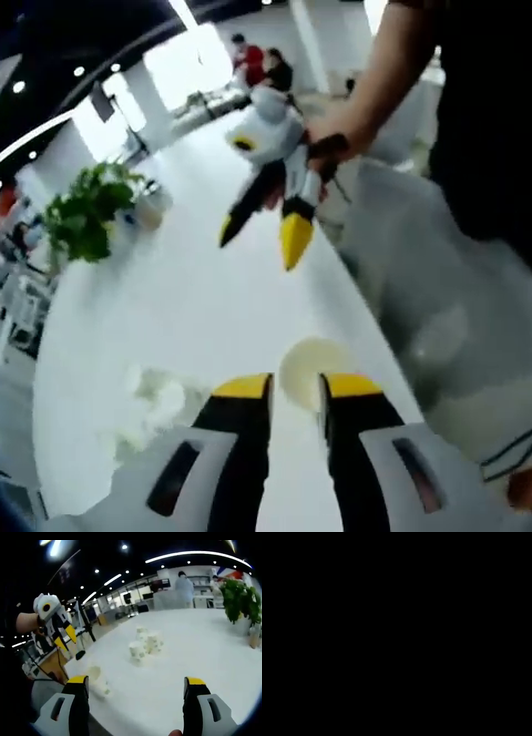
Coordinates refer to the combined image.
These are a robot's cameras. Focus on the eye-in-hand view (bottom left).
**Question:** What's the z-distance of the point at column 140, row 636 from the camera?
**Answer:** About 0.392 meters.

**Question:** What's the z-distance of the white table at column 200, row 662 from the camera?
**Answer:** About 0.223 meters.

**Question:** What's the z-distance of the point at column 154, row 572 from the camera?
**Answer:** About 4.096 meters.

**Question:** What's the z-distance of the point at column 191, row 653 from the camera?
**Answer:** About 0.277 meters.

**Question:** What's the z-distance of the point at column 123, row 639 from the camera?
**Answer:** About 0.575 meters.

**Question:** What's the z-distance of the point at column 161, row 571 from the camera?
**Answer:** About 3.696 meters.

